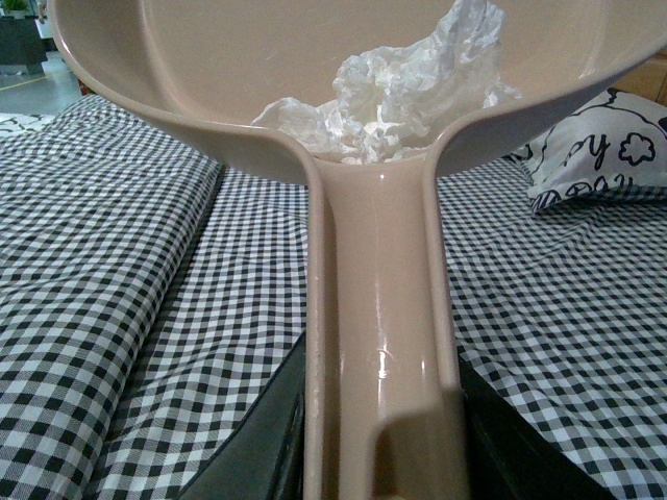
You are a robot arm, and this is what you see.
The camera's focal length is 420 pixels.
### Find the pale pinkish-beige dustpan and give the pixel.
(x=380, y=314)

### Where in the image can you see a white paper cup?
no white paper cup in this image

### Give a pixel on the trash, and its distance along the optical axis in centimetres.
(x=401, y=88), 12 cm

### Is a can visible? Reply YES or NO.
NO

